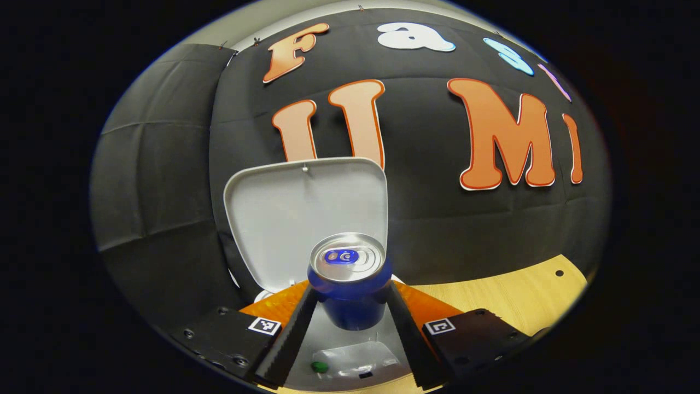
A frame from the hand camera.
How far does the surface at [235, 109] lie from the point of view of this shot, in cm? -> 47.6 centimeters.
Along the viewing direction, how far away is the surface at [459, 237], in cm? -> 38.6 centimeters.
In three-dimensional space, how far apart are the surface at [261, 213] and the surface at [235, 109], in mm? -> 595 millimeters.
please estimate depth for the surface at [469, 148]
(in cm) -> 31.8 centimeters.
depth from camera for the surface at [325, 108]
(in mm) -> 405 millimeters.
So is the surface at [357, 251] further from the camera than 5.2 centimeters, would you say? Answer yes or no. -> Yes.
